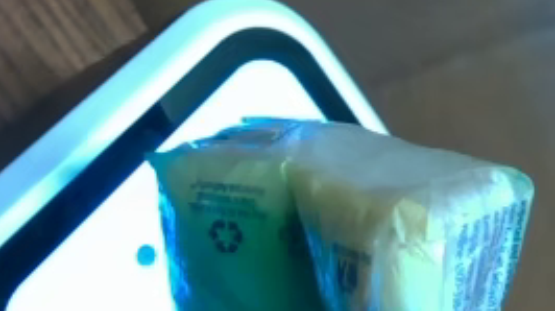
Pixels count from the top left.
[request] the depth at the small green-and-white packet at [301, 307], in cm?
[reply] around 10 cm
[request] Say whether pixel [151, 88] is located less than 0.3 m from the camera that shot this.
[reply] yes
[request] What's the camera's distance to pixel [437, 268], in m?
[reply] around 0.08 m
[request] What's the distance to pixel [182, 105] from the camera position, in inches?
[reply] around 5 in
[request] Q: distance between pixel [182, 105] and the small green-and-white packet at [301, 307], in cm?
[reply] around 5 cm
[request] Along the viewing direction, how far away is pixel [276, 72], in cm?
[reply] around 14 cm
